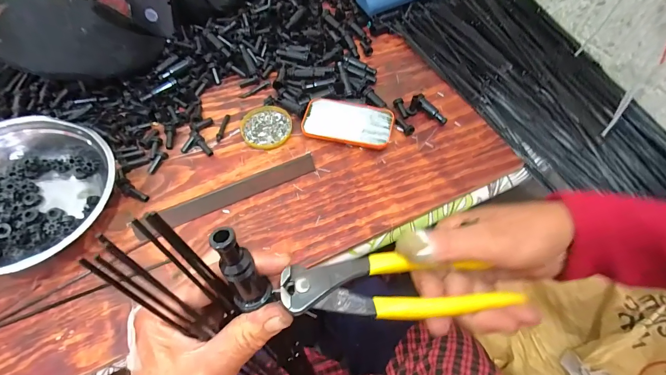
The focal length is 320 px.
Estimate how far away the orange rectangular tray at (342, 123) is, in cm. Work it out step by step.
Opposite edges: (304, 115), (391, 131)
Real size ≈ 14.8 cm
Apparent size = √((391 − 304)² + (131 − 115)²) = 88 px
Depth = focal length × real size / apparent size = 320 × 14.8 / 88 = 53.8 cm
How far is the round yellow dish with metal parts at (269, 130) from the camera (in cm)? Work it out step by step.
Opposite edges: (239, 127), (292, 127)
Real size ≈ 8.9 cm
Apparent size = 292 − 239 = 53 px
Depth = focal length × real size / apparent size = 320 × 8.9 / 53 = 53.7 cm
